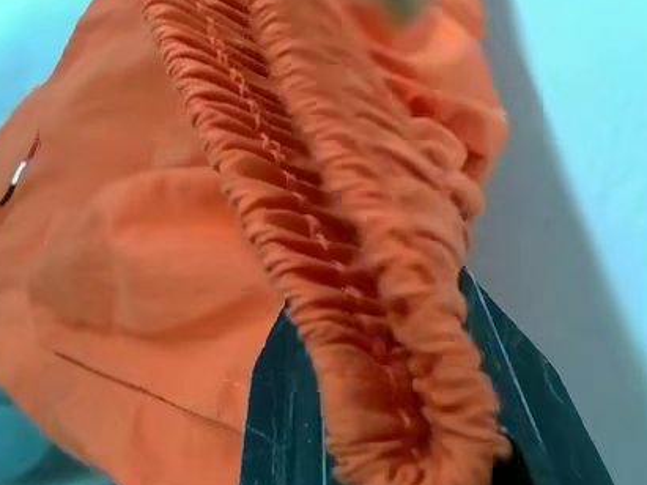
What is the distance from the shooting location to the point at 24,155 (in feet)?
0.808

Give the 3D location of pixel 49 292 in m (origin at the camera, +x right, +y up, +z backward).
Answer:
(-0.080, -0.014, -0.184)

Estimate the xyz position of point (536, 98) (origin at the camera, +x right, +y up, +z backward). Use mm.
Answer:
(76, 52, -218)

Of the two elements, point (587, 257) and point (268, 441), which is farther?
point (587, 257)

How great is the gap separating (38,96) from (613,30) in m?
0.235

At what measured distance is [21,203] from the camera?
0.764ft

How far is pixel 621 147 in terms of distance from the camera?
0.197 m

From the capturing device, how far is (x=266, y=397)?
65 millimetres

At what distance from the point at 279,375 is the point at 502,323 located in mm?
25

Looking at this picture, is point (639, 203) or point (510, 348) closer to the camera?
point (510, 348)

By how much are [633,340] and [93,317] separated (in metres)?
0.147

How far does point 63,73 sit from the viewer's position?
278 mm

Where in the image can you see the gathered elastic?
(309, 199)

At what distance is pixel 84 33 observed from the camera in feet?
0.947

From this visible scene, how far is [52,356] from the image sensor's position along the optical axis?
18.1cm

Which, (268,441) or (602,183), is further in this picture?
(602,183)

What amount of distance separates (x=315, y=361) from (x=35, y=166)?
20.9 cm

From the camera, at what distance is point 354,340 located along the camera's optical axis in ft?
0.218
